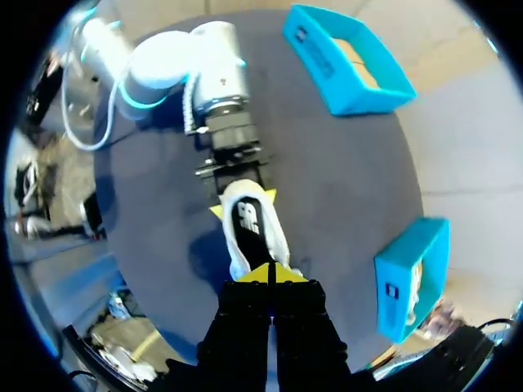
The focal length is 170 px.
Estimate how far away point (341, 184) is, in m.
0.393
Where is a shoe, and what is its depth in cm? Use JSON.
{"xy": [255, 237], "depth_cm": 30.2}
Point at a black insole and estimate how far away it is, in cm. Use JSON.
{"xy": [248, 214], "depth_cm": 30.4}
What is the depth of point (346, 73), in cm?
27.5
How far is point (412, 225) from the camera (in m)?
0.458
